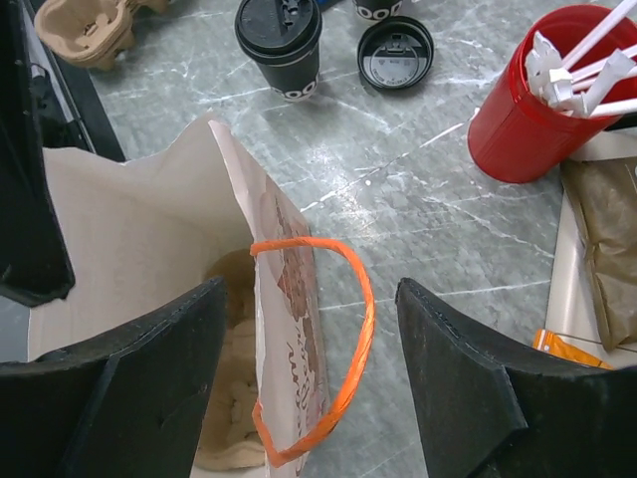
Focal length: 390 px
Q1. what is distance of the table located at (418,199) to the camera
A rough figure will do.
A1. The depth is 46 centimetres.

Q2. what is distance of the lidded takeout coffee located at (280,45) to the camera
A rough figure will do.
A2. The depth is 38 centimetres.

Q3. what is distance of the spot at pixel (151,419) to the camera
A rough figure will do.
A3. The depth is 9 centimetres.

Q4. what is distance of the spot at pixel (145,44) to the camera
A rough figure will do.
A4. The depth is 54 centimetres.

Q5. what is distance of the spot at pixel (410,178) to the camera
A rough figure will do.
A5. The depth is 47 centimetres.

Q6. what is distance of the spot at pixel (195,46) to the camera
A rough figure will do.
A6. The depth is 53 centimetres.

